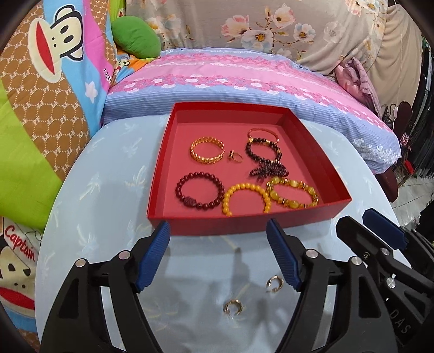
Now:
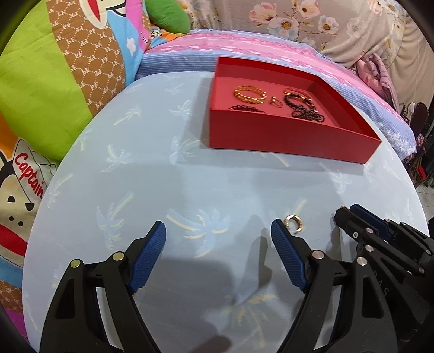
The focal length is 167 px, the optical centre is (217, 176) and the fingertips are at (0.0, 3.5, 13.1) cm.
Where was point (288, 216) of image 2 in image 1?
[229, 301]
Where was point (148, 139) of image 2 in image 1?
[108, 222]
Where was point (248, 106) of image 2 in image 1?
[202, 172]
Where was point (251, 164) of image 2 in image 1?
[199, 253]
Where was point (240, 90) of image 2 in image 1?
[197, 145]
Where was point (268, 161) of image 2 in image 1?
[215, 246]
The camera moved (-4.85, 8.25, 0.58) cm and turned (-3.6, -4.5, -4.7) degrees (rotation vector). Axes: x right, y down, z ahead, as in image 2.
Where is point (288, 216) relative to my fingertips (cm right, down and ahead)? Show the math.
Match in image 1: (229, 301)
Lens distortion: too large to triangulate
Depth by eye ≈ 13.4 cm
Right of the camera ≈ 6.3 cm
Down from the camera ≈ 3.5 cm
Offset = (right, down, depth) - fingertips = (6.3, 3.5, 13.4) - (0.0, 3.5, 13.1) = (6.3, 0.0, 0.3) cm
Between the fingers? no
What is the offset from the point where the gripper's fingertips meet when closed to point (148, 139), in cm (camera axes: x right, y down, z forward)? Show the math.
Match in image 1: (108, 222)
Lens distortion: too large to triangulate
Depth by eye ≈ 18.7 cm
Right of the camera ≈ -8.3 cm
Down from the camera ≈ -4.5 cm
Offset = (right, down, depth) - fingertips = (-8.3, -4.5, 18.7) - (0.0, 3.5, 13.1) = (-8.3, -8.0, 5.6) cm
Between the fingers? no
